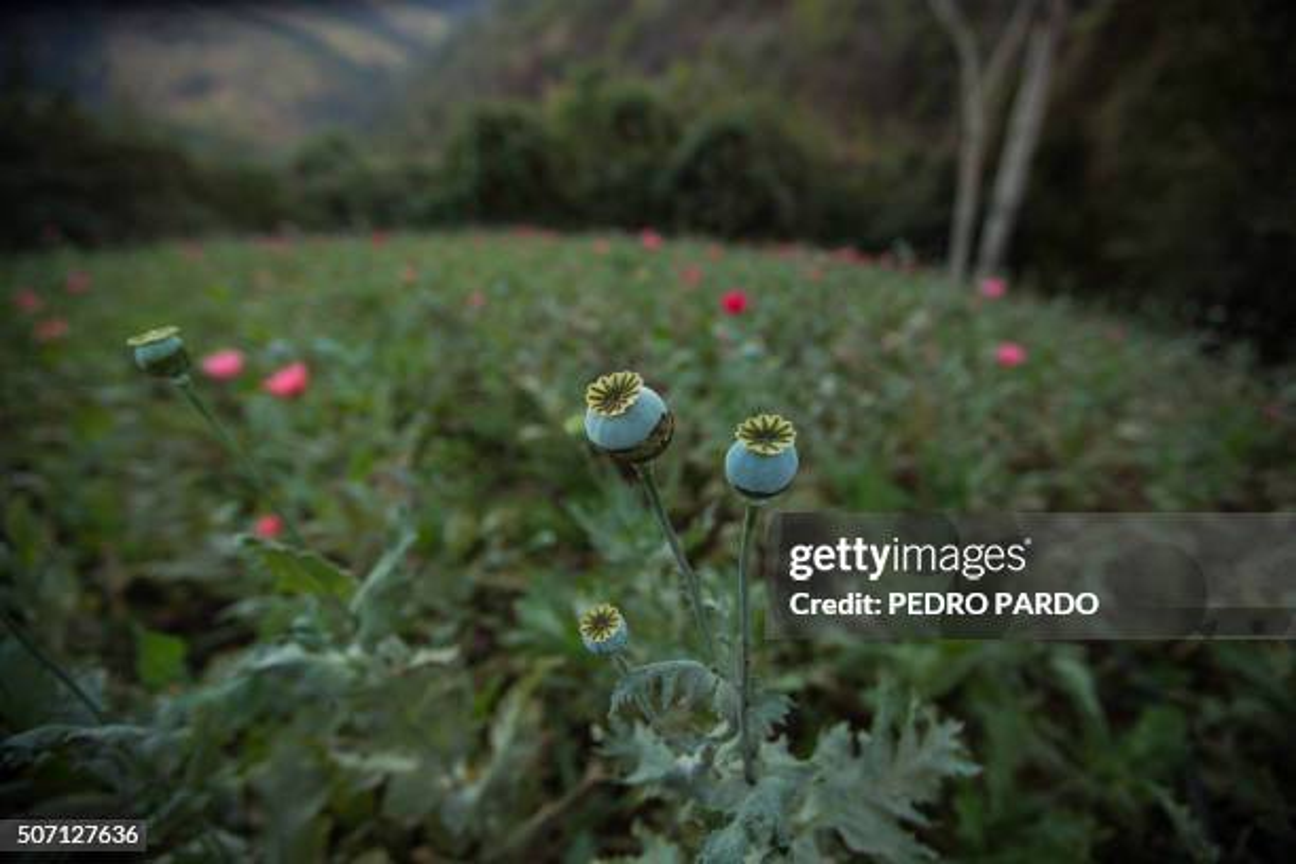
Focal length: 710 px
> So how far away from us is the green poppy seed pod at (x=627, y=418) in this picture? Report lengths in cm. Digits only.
32.1
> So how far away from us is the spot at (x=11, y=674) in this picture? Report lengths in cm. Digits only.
51.0
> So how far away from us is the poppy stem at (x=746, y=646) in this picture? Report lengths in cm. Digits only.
35.1
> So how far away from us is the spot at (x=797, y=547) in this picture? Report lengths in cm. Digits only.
49.2
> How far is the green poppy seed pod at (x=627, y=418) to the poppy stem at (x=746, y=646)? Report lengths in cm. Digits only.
12.9
